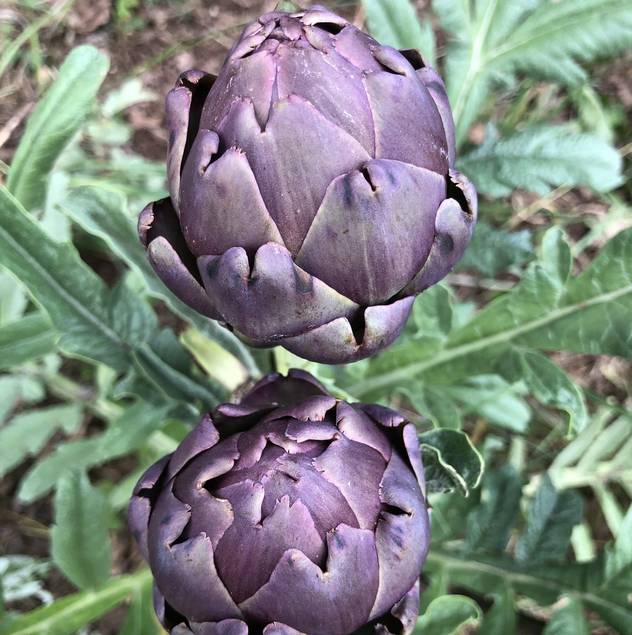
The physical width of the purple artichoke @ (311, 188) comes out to 9.2cm.
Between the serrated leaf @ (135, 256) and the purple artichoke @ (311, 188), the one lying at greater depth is the serrated leaf.
